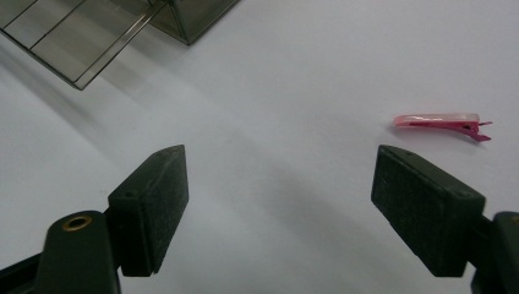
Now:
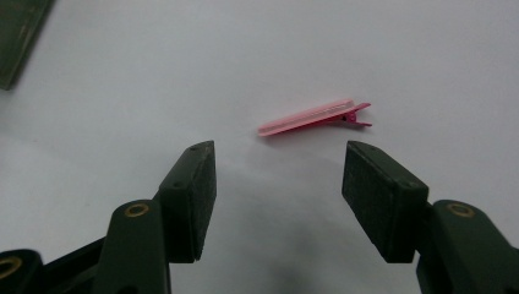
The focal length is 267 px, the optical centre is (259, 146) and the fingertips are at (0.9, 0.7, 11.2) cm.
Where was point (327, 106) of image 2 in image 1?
[453, 114]
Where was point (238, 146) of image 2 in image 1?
[370, 130]
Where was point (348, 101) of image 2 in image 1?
[470, 117]
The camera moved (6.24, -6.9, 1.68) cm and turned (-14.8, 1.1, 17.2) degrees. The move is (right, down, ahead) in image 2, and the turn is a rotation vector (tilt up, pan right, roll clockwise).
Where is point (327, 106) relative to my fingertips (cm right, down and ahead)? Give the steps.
Match in image 1: (453, 114)
Lens distortion: small
Without the rotation = (453, 114) rotated by (14.8, -1.1, -17.2) degrees = (433, -20)
Disparity in y = -20 − 106 = -126 px
Pixels from centre = -20 − 146 = -166 px
Depth = (focal length × move down − pixels from centre × move ahead) / disparity = (267 × (-6.9) − (-166) × 1.68) / (-126) = (-1842.3 − (-278.88)) / (-126) = -1563.42 / (-126) = 12.4 cm
Right of the camera = (x − centre x) × depth / focal length = (327 − 259) × 12.4 / 267 = 3.2 cm
Down from the camera = (y − centre y) × depth / focal length = (106 − 146) × 12.4 / 267 = -1.9 cm
Offset = (right, down, depth) − fingertips = (3.2, -1.9, 12.4) − (0.9, 0.7, 11.2) = (2.3, -2.6, 1.2) cm
Between the fingers? no
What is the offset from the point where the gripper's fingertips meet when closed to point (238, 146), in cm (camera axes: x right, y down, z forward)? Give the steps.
Match in image 1: (370, 130)
Lens distortion: small
Without the rotation = (370, 130) rotated by (14.8, -1.1, -17.2) degrees = (350, 25)
Disparity in y = 25 − 146 = -121 px
Pixels from centre = 25 − 146 = -121 px
Depth = (focal length × move down − pixels from centre × move ahead) / disparity = (267 × (-6.9) − (-121) × 1.68) / (-121) = (-1842.3 − (-203.28)) / (-121) = -1639.02 / (-121) = 13.5 cm
Right of the camera = (x − centre x) × depth / focal length = (238 − 259) × 13.5 / 267 = -1.1 cm
Down from the camera = (y − centre y) × depth / focal length = (146 − 146) × 13.5 / 267 = 0.0 cm
Offset = (right, down, depth) − fingertips = (-1.1, 0.0, 13.5) − (0.9, 0.7, 11.2) = (-2.0, -0.7, 2.3) cm
Between the fingers? no
